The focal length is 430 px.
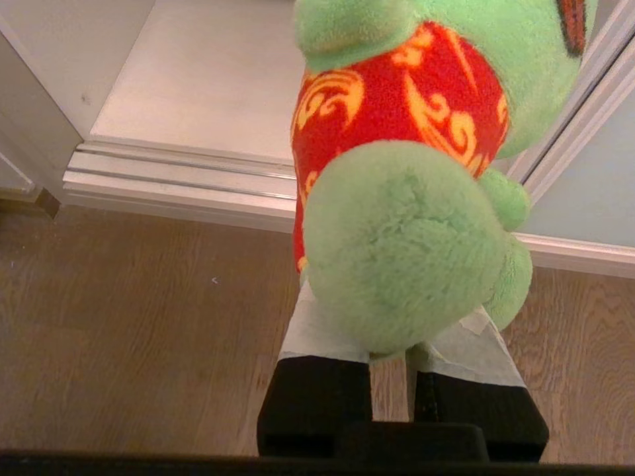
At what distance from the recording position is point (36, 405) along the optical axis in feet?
2.240

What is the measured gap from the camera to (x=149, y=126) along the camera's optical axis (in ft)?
2.680

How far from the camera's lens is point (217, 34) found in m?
0.919

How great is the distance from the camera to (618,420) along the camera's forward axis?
0.669 meters

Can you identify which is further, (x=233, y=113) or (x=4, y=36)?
(x=233, y=113)

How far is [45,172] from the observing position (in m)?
0.746

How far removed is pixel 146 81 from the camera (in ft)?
2.836

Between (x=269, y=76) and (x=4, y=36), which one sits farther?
(x=269, y=76)

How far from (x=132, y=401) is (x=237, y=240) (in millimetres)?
315

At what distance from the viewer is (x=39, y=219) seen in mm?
826

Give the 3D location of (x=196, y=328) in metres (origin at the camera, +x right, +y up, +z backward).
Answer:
(-0.203, -0.153, -0.734)

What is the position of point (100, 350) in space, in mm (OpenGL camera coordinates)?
(-355, -184, -719)

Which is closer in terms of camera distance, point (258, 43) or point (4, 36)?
point (4, 36)

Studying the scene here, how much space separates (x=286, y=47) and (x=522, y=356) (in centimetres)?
75.8

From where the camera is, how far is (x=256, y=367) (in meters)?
0.705

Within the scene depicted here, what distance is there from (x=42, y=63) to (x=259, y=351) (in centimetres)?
56.8

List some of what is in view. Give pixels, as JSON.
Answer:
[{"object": "green frog", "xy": [417, 198]}]

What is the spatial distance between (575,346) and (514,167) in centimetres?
35.2
